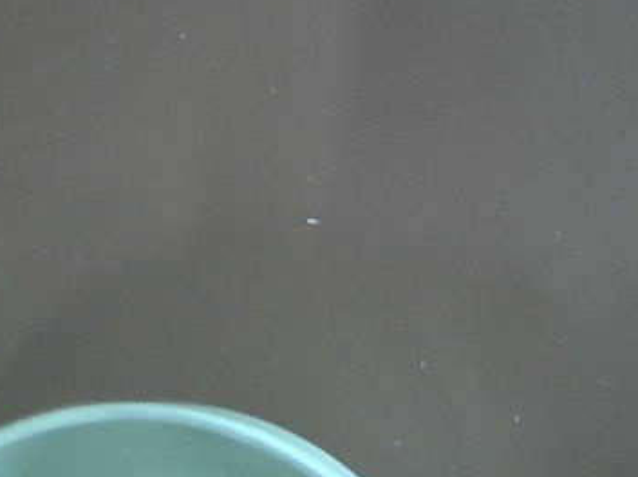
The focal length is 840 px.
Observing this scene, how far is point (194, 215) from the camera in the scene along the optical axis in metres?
0.218

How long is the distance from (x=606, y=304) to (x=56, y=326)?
0.457ft

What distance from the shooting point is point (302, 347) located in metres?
0.213

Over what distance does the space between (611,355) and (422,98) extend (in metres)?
0.078

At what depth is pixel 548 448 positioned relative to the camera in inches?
7.99

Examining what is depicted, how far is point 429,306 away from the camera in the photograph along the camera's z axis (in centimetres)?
20.7

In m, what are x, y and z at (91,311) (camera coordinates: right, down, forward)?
(-0.058, 0.019, 0.223)

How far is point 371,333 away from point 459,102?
6.2 centimetres

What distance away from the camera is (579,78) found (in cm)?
19.9

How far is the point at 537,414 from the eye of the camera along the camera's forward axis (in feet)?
0.667

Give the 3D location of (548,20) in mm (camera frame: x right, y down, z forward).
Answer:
(57, -54, 200)

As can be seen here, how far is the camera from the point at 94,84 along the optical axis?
0.727 ft

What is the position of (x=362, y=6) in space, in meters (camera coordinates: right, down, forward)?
(0.011, -0.059, 0.208)

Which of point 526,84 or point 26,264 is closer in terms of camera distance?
point 526,84

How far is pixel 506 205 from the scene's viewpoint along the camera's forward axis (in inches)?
8.00

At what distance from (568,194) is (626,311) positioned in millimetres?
31

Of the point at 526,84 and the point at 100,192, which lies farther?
the point at 100,192

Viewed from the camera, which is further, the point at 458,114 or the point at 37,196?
the point at 37,196

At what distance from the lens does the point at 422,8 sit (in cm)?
20.6

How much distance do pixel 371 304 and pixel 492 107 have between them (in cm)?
5.8
